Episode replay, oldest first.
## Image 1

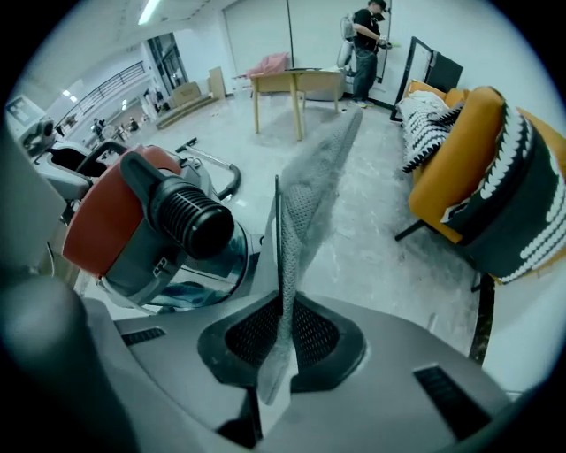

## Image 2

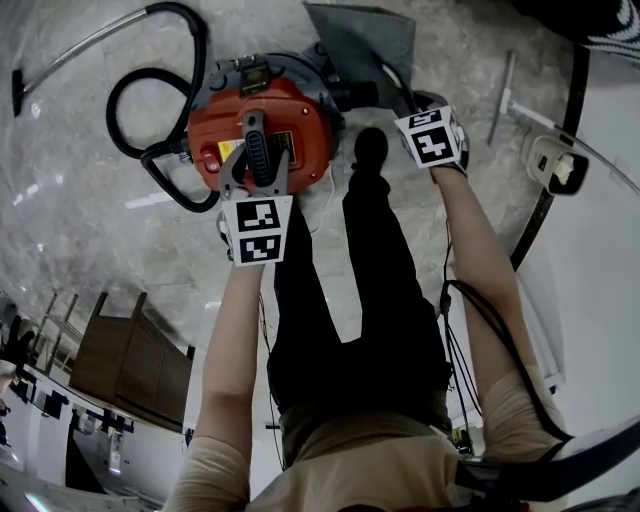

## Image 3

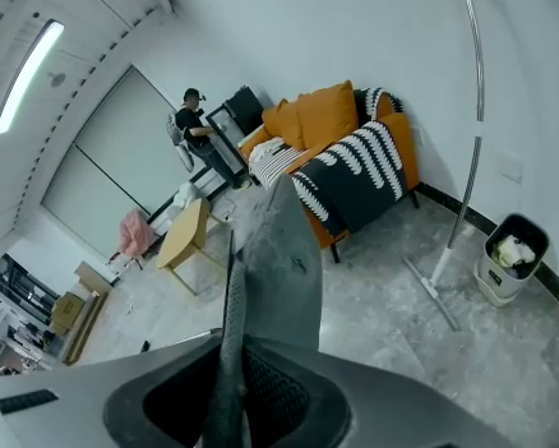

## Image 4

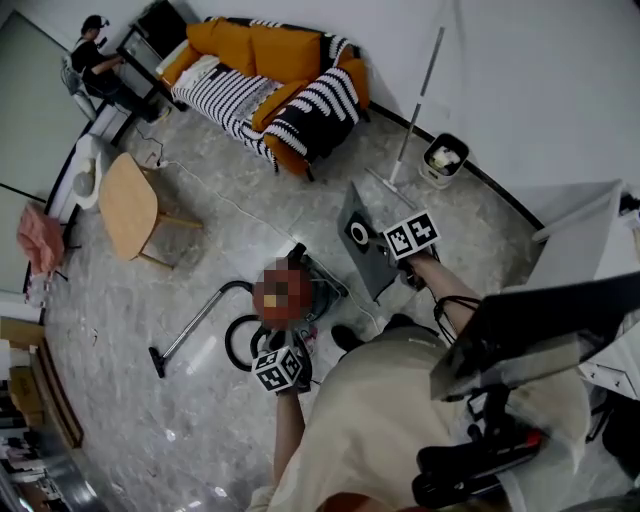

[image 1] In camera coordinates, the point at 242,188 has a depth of sixty-five centimetres.
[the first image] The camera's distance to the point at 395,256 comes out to forty-one centimetres.
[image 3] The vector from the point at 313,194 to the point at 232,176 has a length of two hundred thirteen centimetres.
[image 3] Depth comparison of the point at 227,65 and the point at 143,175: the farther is the point at 143,175.
